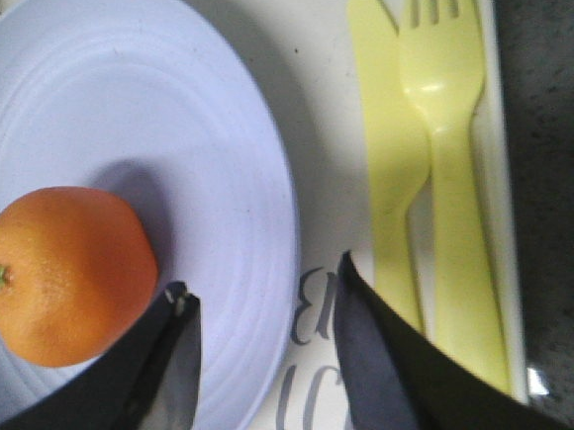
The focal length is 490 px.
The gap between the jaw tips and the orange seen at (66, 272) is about 3.7 in.
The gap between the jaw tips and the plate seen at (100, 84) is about 6.8 in.
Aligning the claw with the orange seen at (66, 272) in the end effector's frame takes 2.8 in left and 0.9 in down.
